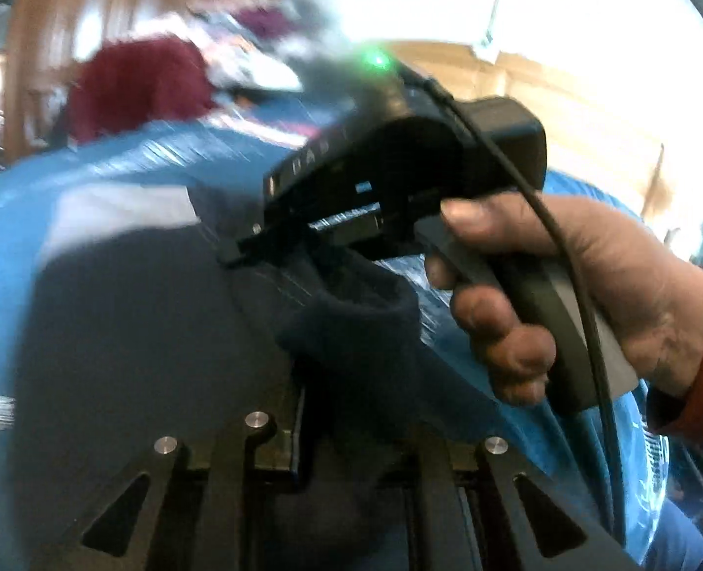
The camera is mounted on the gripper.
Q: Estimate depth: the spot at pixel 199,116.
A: 1106 mm
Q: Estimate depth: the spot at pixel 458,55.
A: 972 mm
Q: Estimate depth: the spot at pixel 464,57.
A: 954 mm
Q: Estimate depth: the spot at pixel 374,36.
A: 1243 mm
